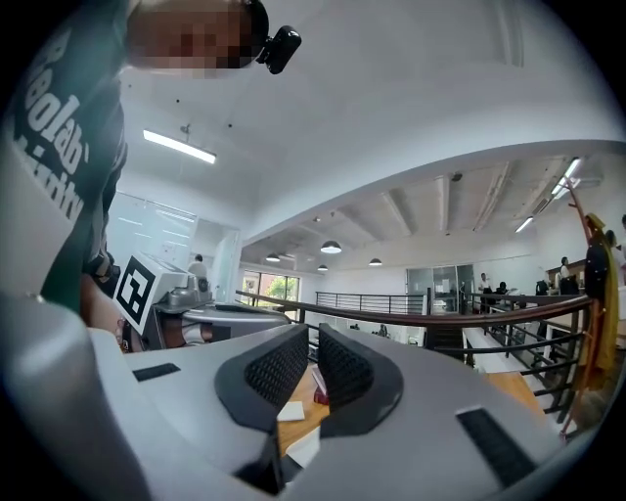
I need to know: is pixel (245, 230) over 20 feet from the camera?
Answer:
no
How far away from the viewer does pixel (299, 201) sit? A rough figure will do. Say it as you would aloud.
Answer:
seven feet
Which is nearest the camera out of pixel (234, 334) and pixel (240, 158)?
Answer:
pixel (234, 334)
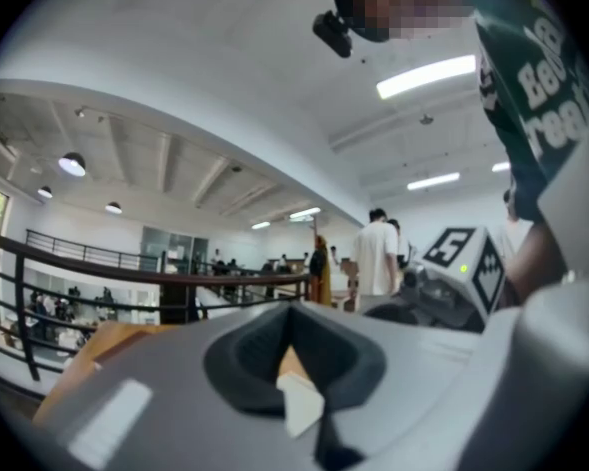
I need to know: is pixel (314, 176) over 4 feet from the camera?
Answer:
yes
How far away from the viewer does pixel (213, 292) sit? A rough figure will do. Say it as you would aloud.
Answer:
thirteen feet
Which is nearest the camera out of pixel (193, 202) and pixel (419, 168)?
Answer:
pixel (419, 168)
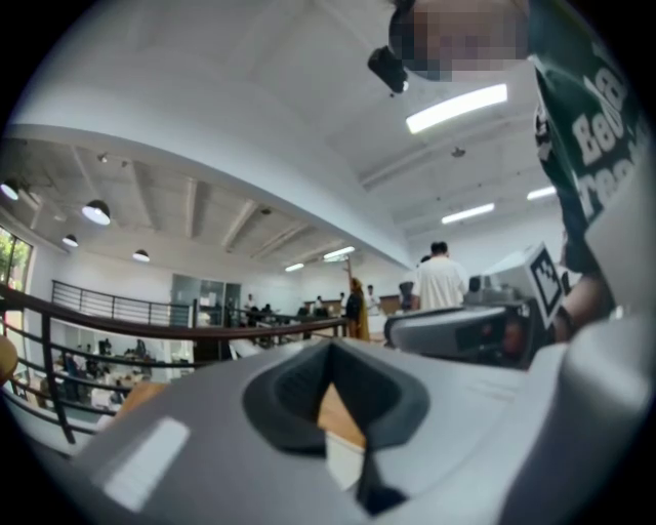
I need to know: is pixel (449, 201) over 4 feet from the camera?
Answer:
yes
How far away from the viewer does pixel (360, 229) sit? A rough figure will do. Say it as you would aloud.
Answer:
eight feet
Which is nearest the camera out of pixel (270, 199) and pixel (329, 149)?
Answer:
pixel (270, 199)
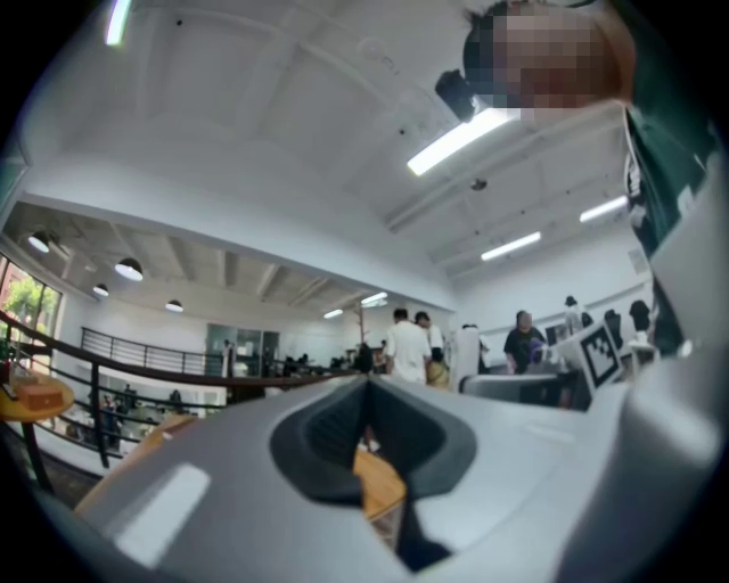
I need to know: is pixel (308, 331) over 40 feet from the camera?
Answer:
no
How far away from the viewer does pixel (510, 185) sit? A rough figure will do. Say it as you would aloud.
Answer:
seven feet
Which is nearest the camera out of pixel (234, 292) and pixel (374, 214)?
Answer:
pixel (374, 214)
